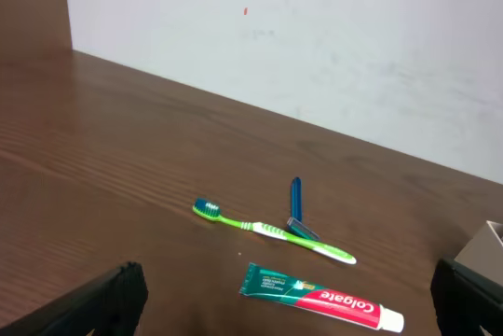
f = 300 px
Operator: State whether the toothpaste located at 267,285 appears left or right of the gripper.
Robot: left
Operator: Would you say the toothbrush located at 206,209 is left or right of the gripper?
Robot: left
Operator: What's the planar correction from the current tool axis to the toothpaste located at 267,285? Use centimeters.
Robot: left by 1 centimeter and down by 14 centimeters
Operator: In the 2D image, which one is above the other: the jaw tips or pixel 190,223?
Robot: pixel 190,223
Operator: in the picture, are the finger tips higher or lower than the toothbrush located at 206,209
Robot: lower
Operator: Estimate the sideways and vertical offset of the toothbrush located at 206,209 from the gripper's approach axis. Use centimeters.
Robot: left by 8 centimeters and down by 11 centimeters
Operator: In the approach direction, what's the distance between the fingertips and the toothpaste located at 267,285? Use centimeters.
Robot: roughly 12 centimeters
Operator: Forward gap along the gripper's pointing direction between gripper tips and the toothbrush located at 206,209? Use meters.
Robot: roughly 0.20 meters
